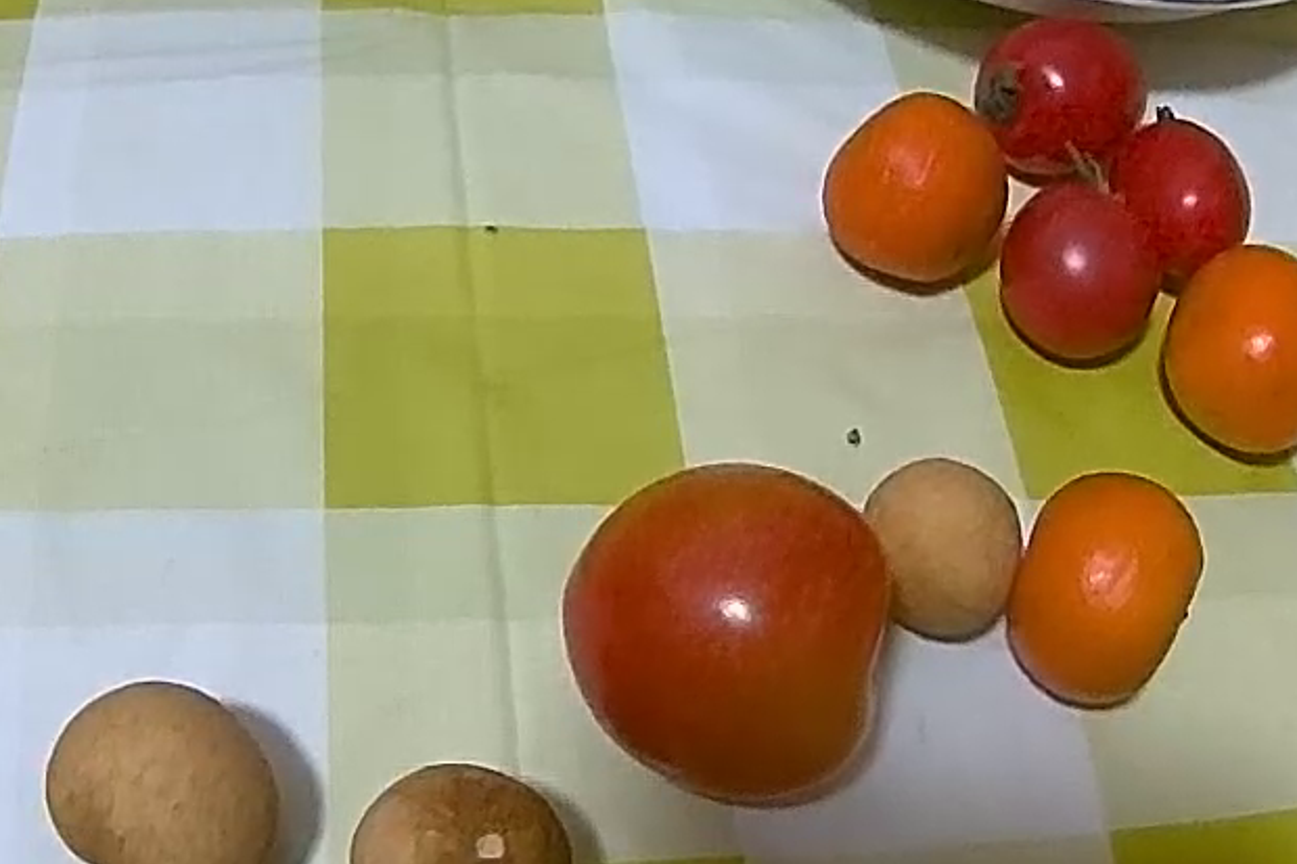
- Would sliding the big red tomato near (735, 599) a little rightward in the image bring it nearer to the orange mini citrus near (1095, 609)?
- Yes
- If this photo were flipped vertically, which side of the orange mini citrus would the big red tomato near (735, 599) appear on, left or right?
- Left
